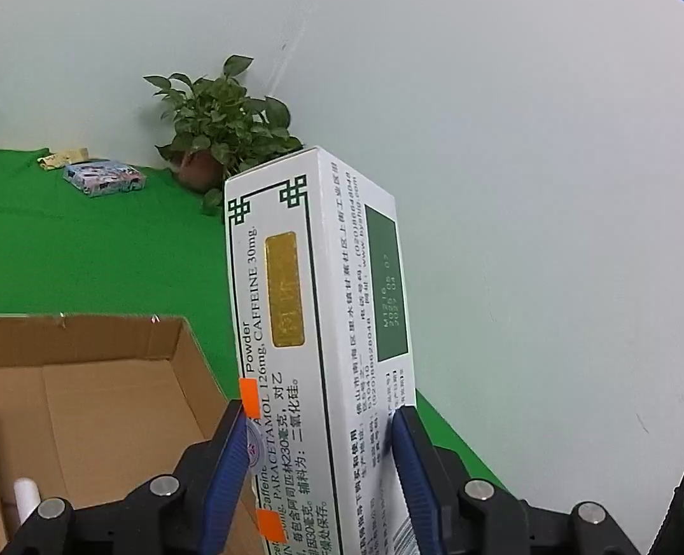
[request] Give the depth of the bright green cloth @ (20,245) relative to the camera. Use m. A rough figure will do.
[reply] The bright green cloth @ (20,245) sits about 0.51 meters away.
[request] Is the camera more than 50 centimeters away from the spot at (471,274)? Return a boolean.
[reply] True
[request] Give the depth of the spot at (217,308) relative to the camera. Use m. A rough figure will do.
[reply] Somewhere near 0.65 meters.
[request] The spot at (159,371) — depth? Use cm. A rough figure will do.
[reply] 45 centimeters or so.
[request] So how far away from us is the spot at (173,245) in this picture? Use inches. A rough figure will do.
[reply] It's roughly 30 inches from the lens.
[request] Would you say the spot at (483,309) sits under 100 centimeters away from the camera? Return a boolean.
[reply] True
